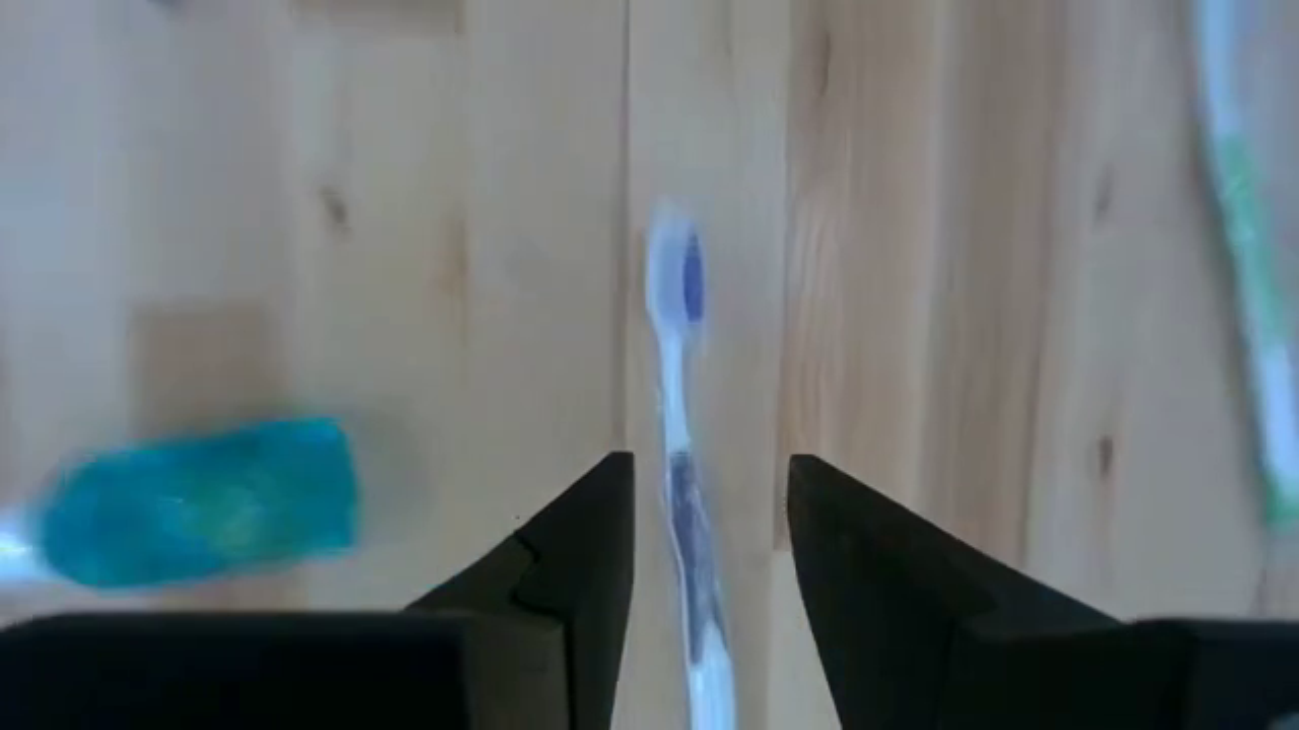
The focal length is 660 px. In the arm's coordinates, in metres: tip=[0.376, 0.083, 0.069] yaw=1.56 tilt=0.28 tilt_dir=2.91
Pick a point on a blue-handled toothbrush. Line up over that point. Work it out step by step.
Blue-handled toothbrush: at (682, 439)
Where the gripper would land: (669, 409)
Gap right in the picture: about 0.004 m
Gap up in the picture: about -0.009 m
Picture right, in the arm's axes = (cos(yaw), sin(yaw)) = (cos(1.56), sin(1.56)) = (0.011, 1.000)
Picture up, in the arm's axes = (-sin(yaw), cos(yaw)) = (-1.000, 0.011)
Move = gap right * picture right + gap up * picture up = 0.004 * (0.011, 1.000) + (-0.009) * (-1.000, 0.011) = (0.009, 0.004) m
Target = tip + move = (0.376, 0.083) + (0.009, 0.004) = (0.385, 0.087) m
Distance to move = sqrt(0.009^2 + 0.004^2) = 0.010 m
Lined up already (within 0.02 m)? 0.010 < 0.02, so yes
